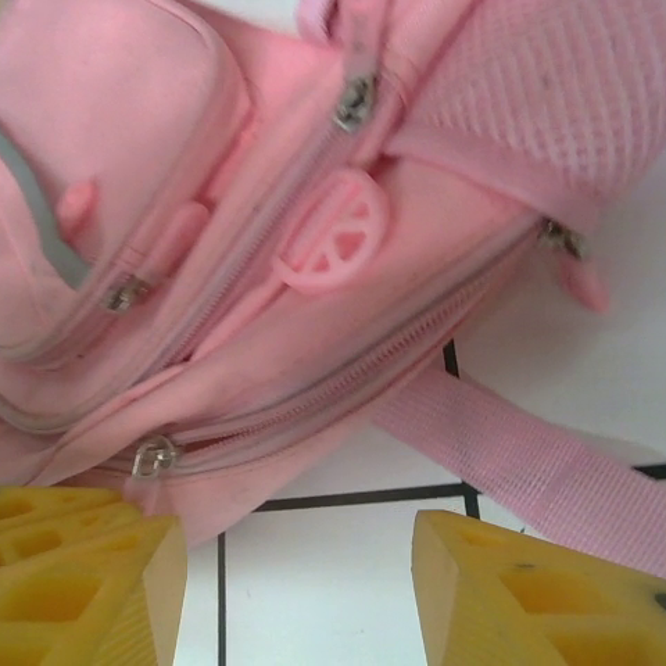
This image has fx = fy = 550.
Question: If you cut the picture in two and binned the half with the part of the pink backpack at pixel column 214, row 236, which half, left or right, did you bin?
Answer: Left

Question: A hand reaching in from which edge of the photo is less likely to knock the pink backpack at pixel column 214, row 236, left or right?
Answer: Right

